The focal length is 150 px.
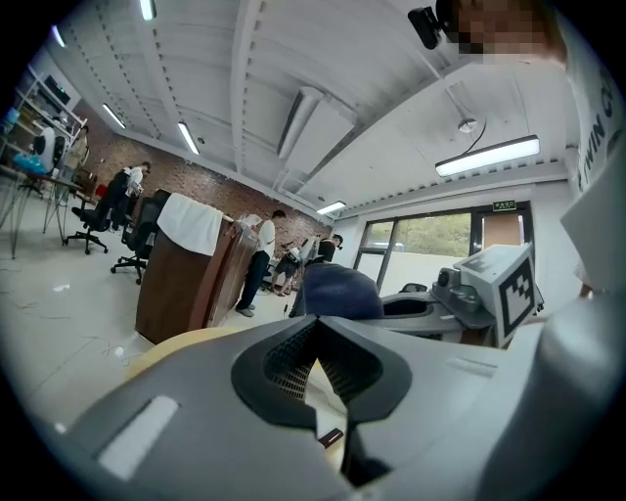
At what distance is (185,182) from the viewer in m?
3.105

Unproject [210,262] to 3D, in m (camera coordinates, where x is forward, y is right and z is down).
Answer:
(0.678, -0.534, 0.092)

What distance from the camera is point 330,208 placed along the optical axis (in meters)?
3.612

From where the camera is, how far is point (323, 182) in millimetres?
3272

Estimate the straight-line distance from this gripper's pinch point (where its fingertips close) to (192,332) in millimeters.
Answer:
390

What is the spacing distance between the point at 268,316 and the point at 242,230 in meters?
1.520

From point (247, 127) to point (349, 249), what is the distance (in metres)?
3.559

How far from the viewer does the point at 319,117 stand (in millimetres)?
1389

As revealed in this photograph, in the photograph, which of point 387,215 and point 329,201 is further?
point 329,201

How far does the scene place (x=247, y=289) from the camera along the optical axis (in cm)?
180.5

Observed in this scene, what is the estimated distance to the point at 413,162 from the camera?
1.807 metres

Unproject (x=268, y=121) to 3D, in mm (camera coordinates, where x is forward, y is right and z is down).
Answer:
(1945, -731, -2030)

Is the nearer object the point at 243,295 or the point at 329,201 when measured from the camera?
the point at 243,295

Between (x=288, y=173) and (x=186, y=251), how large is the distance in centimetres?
285.1

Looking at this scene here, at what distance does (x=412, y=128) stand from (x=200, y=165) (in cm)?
488.9

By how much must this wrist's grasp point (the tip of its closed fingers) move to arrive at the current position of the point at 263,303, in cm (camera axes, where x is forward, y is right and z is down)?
(224.9, -85.6, 95.4)

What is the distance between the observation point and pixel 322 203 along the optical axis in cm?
420.9

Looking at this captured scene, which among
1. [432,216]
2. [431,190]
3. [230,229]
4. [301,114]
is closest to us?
[230,229]

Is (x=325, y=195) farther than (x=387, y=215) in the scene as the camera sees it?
Yes

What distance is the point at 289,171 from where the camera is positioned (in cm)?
291.5

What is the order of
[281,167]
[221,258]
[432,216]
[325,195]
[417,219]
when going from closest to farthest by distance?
1. [221,258]
2. [432,216]
3. [417,219]
4. [281,167]
5. [325,195]

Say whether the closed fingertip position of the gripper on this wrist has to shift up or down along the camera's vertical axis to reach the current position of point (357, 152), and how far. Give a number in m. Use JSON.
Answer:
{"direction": "up", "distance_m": 1.548}

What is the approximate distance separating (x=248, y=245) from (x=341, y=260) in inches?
118.06

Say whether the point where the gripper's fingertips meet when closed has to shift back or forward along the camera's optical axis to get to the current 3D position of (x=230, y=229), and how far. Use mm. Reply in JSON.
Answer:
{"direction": "forward", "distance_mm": 631}

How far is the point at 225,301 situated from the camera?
1.125 meters

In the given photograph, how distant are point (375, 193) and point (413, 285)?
7.383ft

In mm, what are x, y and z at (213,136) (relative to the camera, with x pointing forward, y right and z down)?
(2474, -2223, -2440)
